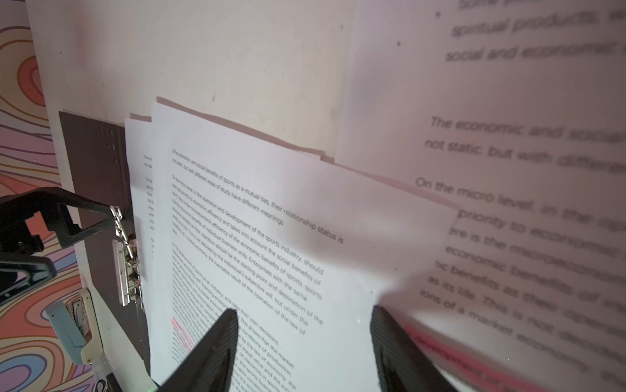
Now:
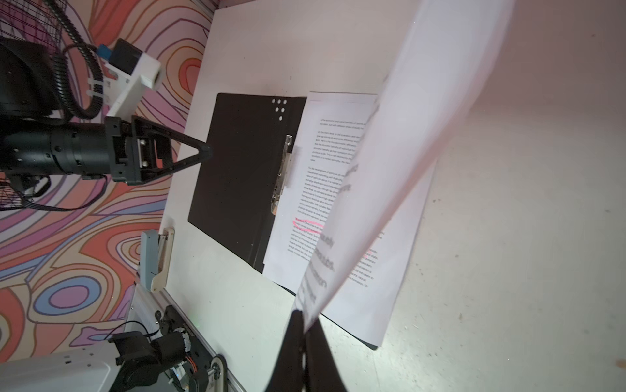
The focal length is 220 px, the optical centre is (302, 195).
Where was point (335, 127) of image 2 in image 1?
[164, 187]
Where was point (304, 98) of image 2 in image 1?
[123, 127]
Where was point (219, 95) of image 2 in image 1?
[60, 114]
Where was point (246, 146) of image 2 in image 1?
[100, 201]
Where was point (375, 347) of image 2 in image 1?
out of view
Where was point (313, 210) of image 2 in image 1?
[175, 322]
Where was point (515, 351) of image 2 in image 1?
out of view
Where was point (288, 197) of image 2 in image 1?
[150, 292]
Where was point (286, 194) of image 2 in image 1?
[146, 286]
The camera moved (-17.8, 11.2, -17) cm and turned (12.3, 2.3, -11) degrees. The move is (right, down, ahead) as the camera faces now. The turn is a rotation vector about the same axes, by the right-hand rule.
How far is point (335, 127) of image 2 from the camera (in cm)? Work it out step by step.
In image 1: (164, 187)
Lens distortion: small
With the camera's turn undone = (164, 187) rotated by (-12.3, -2.3, 11) degrees = (151, 207)
Shift in x = 151 - 335 = -184 px
Pixels from centre = 151 - 302 = -151 px
Depth = (focal length * move right - pixels from centre * move ahead) / shift = (220 * (-17.8) - (-151) * (-17)) / (-184) = (-3916 - 2567) / (-184) = -6483 / (-184) = 35.2 cm
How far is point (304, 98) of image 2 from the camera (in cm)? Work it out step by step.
In image 1: (123, 127)
Lens distortion: small, but non-square pixels can throw off triangulation
Estimated depth ~ 39.1 cm
